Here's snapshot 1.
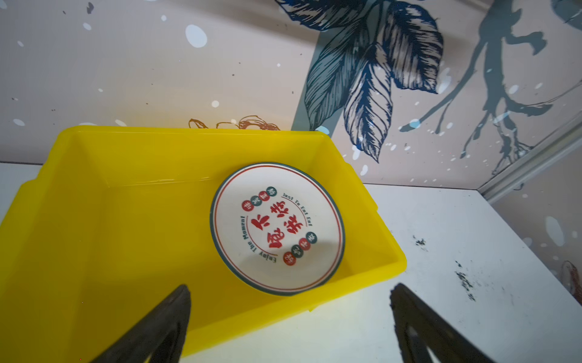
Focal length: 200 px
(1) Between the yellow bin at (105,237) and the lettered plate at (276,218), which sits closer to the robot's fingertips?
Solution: the lettered plate
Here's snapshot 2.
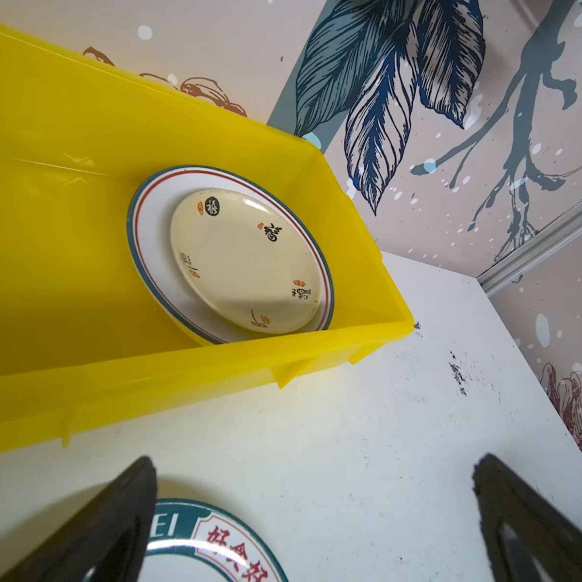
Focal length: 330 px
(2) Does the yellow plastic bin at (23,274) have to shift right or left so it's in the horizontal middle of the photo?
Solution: right
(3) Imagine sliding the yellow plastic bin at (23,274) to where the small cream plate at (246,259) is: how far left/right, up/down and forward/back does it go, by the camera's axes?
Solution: right 5.3 in, up 0.6 in, forward 3.7 in
